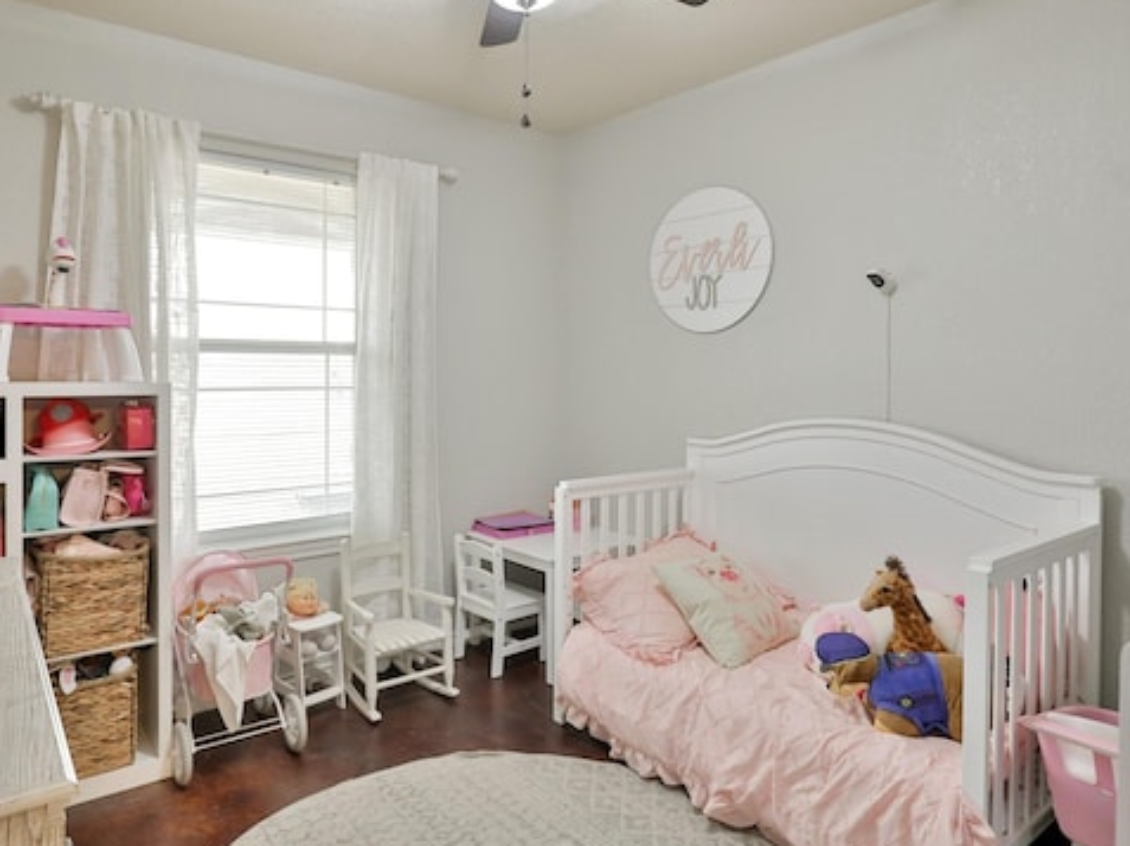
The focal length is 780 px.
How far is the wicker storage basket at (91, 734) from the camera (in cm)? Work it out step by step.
Endpoints: (96, 677), (96, 776)
Real span ≈ 30.3 cm
Span in pixels = 776 - 677 = 99 px
Distance = focal length × real span / span in pixels = 780 × 30.3 / 99 = 238.7 cm
